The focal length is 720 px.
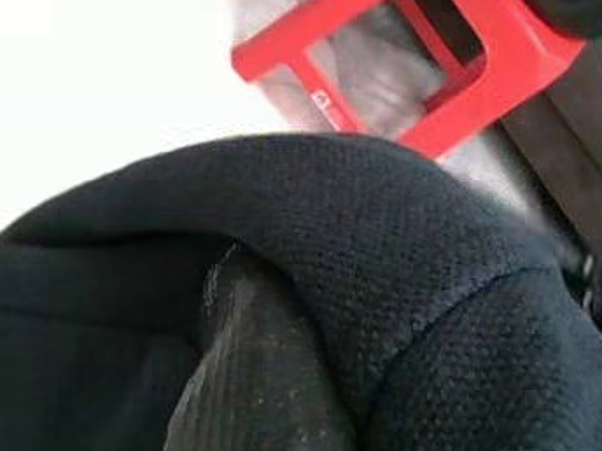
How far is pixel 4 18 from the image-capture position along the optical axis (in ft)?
2.943

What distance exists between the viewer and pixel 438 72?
4.538ft

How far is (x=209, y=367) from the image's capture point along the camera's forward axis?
70 millimetres

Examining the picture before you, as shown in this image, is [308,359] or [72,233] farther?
[72,233]

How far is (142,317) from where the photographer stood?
114 mm

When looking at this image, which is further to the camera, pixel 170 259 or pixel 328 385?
pixel 170 259

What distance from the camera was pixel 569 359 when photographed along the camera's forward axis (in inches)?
2.53

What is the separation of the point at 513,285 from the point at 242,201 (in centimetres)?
3.4

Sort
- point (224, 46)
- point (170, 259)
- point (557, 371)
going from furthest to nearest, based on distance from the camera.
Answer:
point (224, 46) > point (170, 259) > point (557, 371)

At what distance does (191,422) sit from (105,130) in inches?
36.47

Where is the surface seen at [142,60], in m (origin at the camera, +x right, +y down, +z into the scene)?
(-0.226, -0.236, 1.006)

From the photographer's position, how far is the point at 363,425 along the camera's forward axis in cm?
6.3

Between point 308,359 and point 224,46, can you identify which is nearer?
point 308,359

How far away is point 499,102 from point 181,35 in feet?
1.546

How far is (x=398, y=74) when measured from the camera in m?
1.313

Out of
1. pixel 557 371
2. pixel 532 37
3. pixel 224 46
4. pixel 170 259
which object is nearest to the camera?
pixel 557 371

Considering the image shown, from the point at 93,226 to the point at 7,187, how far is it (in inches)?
31.45

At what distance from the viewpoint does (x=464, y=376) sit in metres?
0.061

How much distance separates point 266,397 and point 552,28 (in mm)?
907

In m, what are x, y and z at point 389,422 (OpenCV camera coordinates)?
(0.008, 0.017, 0.061)

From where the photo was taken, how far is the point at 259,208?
0.272 ft

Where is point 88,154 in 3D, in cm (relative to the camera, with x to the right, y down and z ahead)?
(-27.8, -9.3, 92.3)
